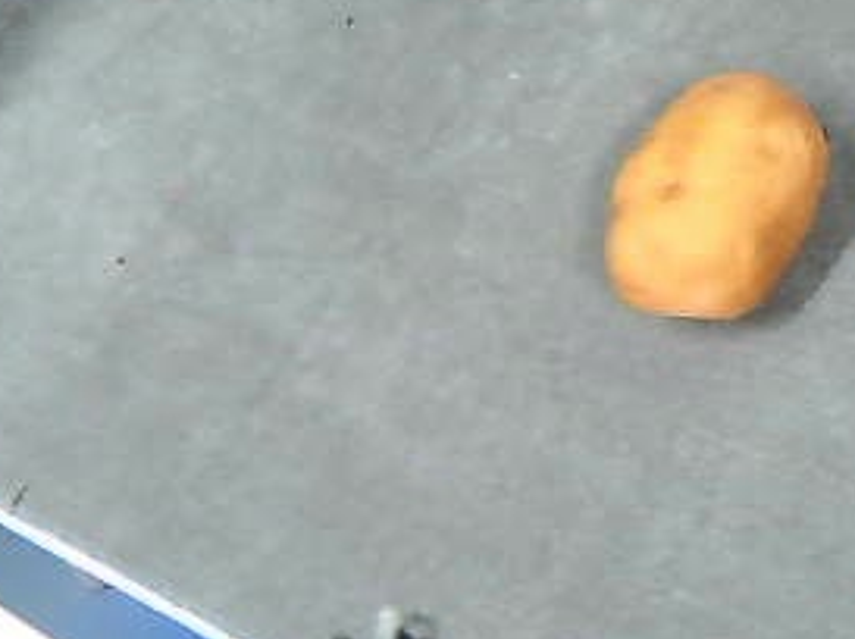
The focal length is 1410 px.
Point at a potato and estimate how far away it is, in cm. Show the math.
Pixel: (718, 186)
Edge pixels: (658, 312), (774, 79)
Size in pixels = √((774 - 658)² + (312 - 79)²) = 260 px
Physical size ≈ 8.4 cm
Distance = focal length × physical size / size in pixels = 1410 × 8.4 / 260 = 45.6 cm
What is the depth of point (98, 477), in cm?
54.0
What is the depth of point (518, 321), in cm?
50.8
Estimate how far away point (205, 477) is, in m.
0.523
